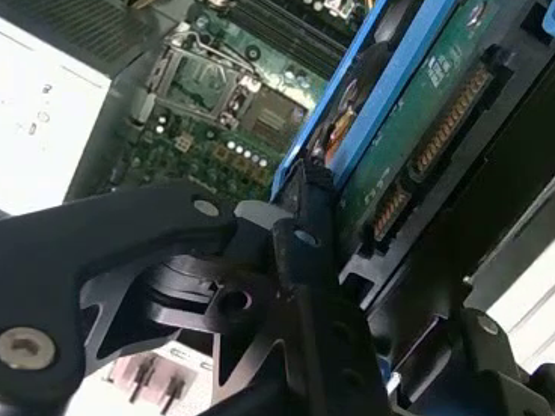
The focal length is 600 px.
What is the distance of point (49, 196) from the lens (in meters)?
0.376

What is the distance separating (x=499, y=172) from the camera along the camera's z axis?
0.118 meters

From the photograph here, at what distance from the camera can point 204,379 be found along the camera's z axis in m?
0.645

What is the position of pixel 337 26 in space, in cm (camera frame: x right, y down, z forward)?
(4.3, -12.9, 43.6)

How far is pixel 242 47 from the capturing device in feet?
1.522

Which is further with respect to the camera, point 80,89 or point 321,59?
point 321,59

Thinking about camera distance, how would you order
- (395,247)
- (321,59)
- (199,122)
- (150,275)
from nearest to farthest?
(150,275) < (395,247) < (321,59) < (199,122)

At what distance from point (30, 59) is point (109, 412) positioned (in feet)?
1.567

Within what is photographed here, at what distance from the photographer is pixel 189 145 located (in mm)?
492

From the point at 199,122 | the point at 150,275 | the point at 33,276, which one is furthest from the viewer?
the point at 199,122

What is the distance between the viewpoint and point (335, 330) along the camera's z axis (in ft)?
0.290

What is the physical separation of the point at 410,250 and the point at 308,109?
1.186 ft

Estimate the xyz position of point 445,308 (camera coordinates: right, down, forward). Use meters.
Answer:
(0.037, 0.022, 0.128)

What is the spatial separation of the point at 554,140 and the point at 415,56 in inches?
1.57

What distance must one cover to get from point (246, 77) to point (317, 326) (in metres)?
0.401

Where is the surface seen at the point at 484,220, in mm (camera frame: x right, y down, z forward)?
(43, 3, 122)

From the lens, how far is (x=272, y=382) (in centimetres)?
8.4

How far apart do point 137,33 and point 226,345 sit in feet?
1.129

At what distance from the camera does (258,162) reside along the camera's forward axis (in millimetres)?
502

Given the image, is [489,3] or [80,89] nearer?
[489,3]

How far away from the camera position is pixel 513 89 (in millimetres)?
111

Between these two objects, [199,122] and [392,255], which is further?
[199,122]

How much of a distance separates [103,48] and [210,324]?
11.56 inches
